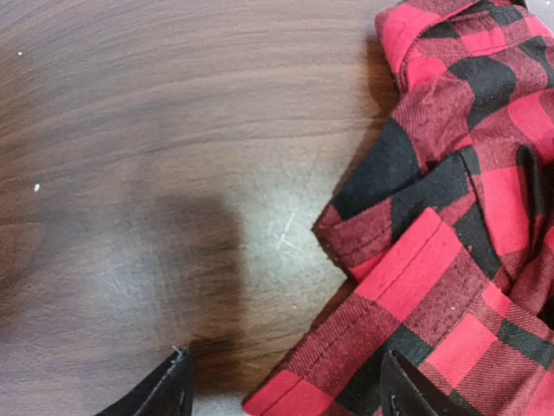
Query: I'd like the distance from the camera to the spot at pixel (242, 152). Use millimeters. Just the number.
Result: 105
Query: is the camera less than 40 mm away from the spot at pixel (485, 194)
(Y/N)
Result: N
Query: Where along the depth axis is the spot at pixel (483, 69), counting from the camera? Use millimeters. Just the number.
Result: 97
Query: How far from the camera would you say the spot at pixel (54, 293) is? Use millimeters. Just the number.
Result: 90
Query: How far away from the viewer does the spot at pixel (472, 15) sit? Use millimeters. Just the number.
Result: 105
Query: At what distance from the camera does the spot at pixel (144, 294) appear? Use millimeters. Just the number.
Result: 96
